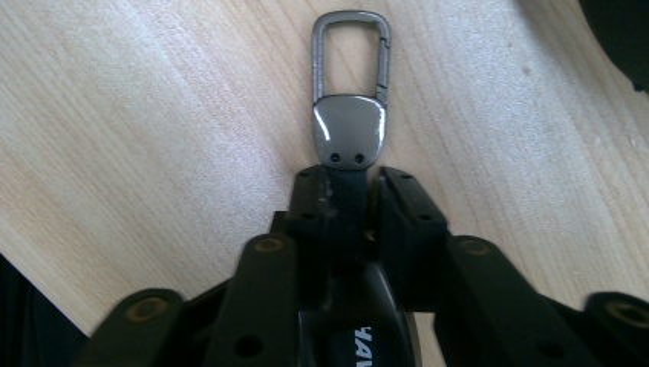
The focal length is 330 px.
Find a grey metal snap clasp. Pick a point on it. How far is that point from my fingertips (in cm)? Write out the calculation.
Where the fingertips would meet: pixel (350, 202), depth ~ 11.2 cm
Grey metal snap clasp: pixel (349, 121), depth ~ 8.2 cm
Forward = object depth - fingertip depth = 8.2 - 11.2 = -3.0 cm
Right of the fingertips ~ -0.3 cm
Down from the fingertips ~ -2.2 cm
Straight-line distance = sqrt(forward**2 + right**2 + down**2) = sqrt((-3.0)**2 + (-0.3)**2 + (-2.2)**2) = 3.7 cm
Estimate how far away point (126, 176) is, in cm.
10.6
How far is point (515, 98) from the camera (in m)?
0.097
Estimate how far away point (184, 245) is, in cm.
11.3
